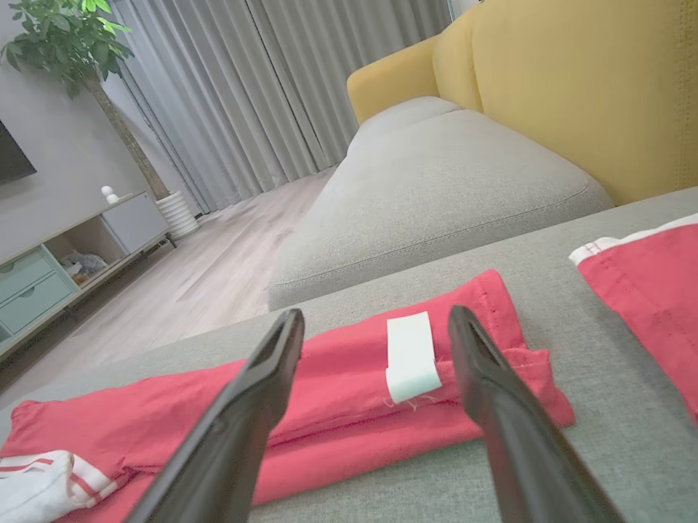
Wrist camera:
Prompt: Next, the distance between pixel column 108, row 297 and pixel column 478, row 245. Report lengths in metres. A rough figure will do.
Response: 2.65

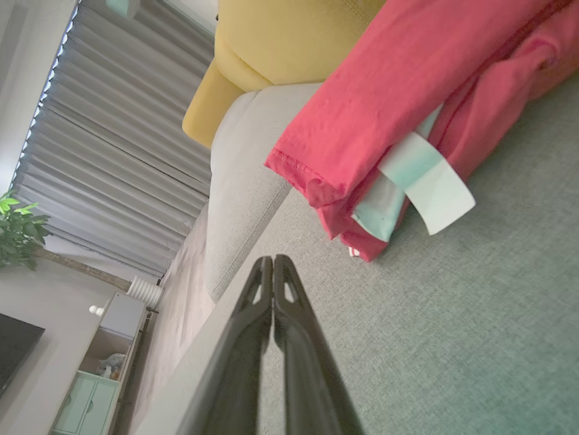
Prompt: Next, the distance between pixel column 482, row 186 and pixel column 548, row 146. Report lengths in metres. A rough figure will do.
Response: 0.03

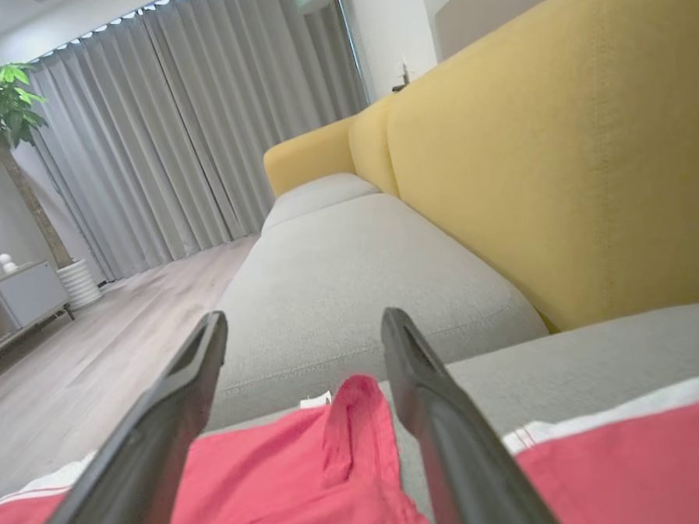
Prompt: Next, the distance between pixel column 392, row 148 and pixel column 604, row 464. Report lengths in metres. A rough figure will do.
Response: 1.34

